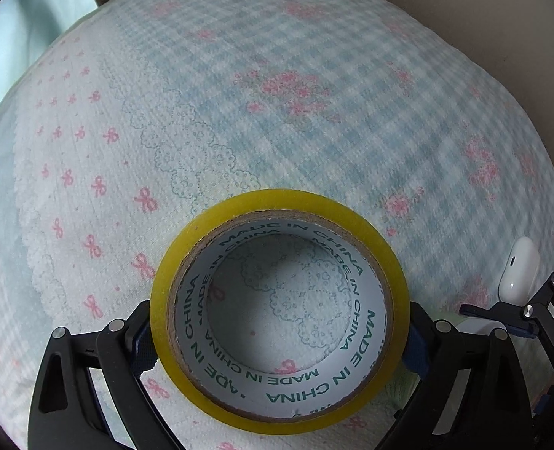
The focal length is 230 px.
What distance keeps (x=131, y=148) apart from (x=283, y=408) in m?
0.155

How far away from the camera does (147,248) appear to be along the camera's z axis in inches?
4.19

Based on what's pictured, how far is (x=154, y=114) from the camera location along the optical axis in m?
0.120

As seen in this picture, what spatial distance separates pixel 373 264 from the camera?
0.258 ft

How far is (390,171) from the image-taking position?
0.118m

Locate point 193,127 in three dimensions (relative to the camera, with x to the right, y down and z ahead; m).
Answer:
(-0.048, -0.055, 0.119)

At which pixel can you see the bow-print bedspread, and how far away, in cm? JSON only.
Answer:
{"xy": [319, 113], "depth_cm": 12.3}

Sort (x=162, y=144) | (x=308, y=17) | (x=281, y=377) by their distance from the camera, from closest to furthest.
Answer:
(x=281, y=377)
(x=162, y=144)
(x=308, y=17)

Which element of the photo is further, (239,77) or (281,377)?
(239,77)

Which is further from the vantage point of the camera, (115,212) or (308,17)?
(308,17)

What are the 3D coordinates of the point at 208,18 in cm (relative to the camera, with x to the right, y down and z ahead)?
(-6.3, -18.2, 14.1)

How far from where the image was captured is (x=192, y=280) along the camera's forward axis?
0.276 ft

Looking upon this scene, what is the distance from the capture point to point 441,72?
14.0cm

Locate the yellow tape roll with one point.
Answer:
(280, 417)

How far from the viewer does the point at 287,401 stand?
7.7 centimetres

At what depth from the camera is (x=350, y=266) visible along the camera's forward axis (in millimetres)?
96

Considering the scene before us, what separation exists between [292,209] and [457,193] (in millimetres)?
118

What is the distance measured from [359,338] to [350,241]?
4.7cm

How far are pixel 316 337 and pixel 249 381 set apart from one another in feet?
0.126
